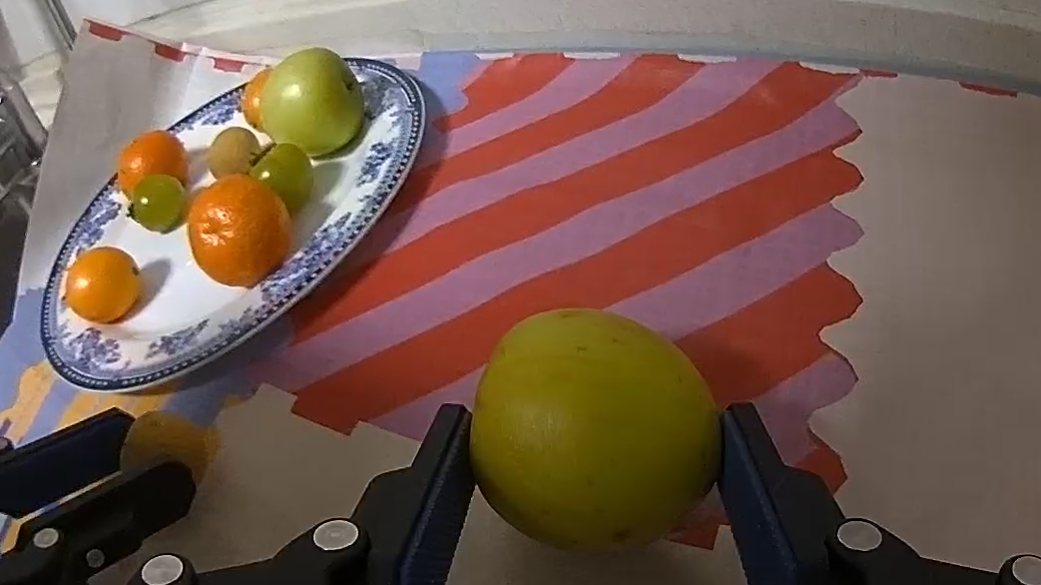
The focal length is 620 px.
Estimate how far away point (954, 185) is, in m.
0.189
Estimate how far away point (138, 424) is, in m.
0.137
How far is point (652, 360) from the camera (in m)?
0.108
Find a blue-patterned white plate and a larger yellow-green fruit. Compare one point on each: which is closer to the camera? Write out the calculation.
Blue-patterned white plate: pixel (190, 319), depth ≈ 19.8 cm
Larger yellow-green fruit: pixel (595, 427), depth ≈ 10.0 cm
Comparison: 10.0 < 19.8
Closer: larger yellow-green fruit
